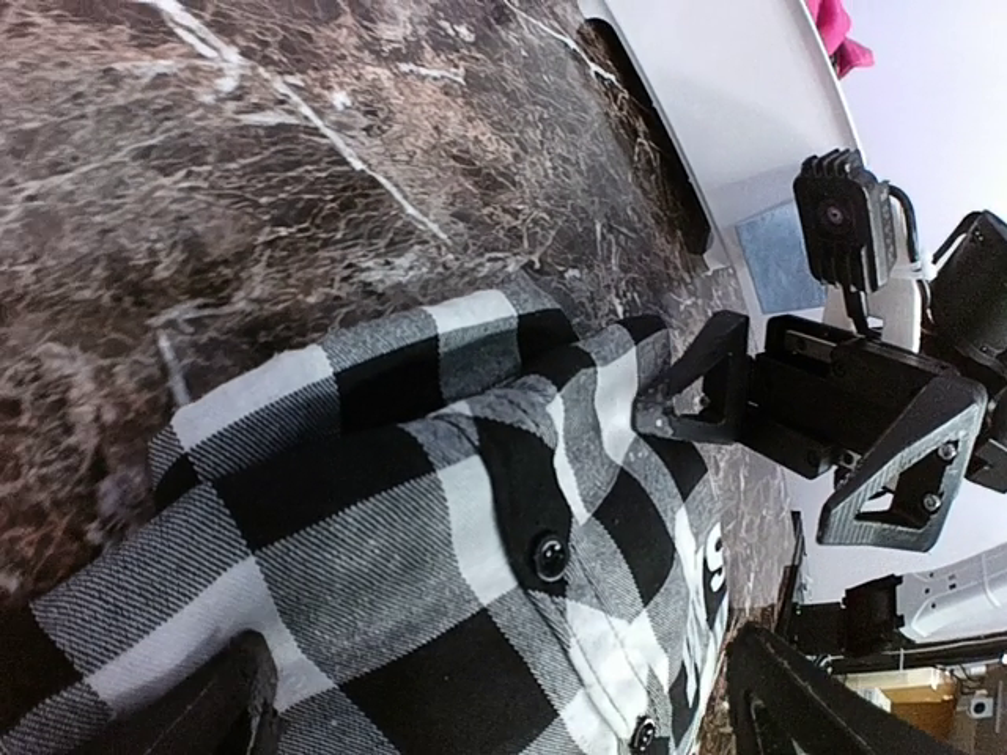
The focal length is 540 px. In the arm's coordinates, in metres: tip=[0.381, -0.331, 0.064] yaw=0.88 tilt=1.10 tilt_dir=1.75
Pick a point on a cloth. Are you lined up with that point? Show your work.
Cloth: pixel (469, 565)
Where the gripper would land if lowered straight down: (421, 652)
Error right in the picture: about 0.012 m
Error up in the picture: about 0.020 m
Picture right, in the arm's axes = (cos(yaw), sin(yaw)) = (cos(0.88), sin(0.88)) = (0.637, 0.771)
Picture up, in the arm's axes = (-sin(yaw), cos(yaw)) = (-0.771, 0.637)
Move = error right * picture right + error up * picture up = 0.012 * (0.637, 0.771) + 0.020 * (-0.771, 0.637) = (-0.008, 0.022) m
Target = tip + move = (0.381, -0.331) + (-0.008, 0.022) = (0.373, -0.309) m
Distance to move = sqrt((-0.008)^2 + 0.022^2) = 0.023 m
Lined up (within 0.02 m)? 0.023 >= 0.02, so no
